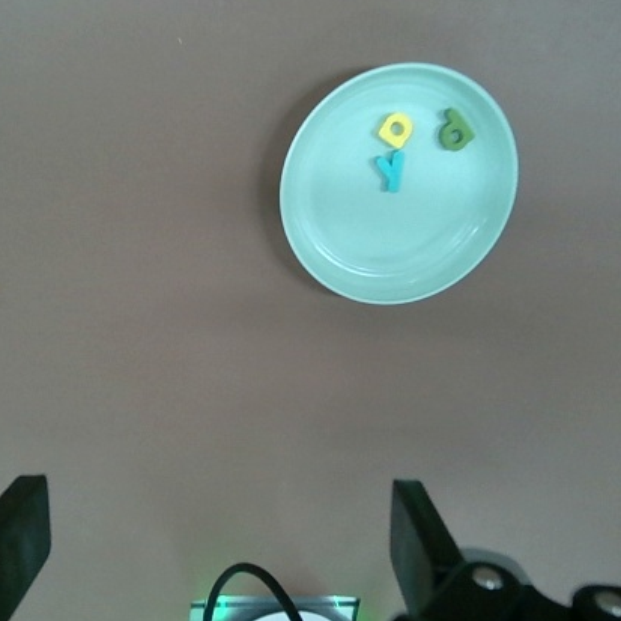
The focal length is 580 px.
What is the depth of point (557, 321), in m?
0.568
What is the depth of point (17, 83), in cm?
43.3
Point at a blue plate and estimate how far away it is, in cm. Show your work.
Position in the image: (382, 247)
Edges: (398, 65), (398, 302)
Apparent span = 302 - 65 = 237 px
Real span ~ 19.7 cm
Depth = focal length * real span / apparent span = 580 * 19.7 / 237 = 48.2 cm
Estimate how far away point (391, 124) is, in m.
0.471
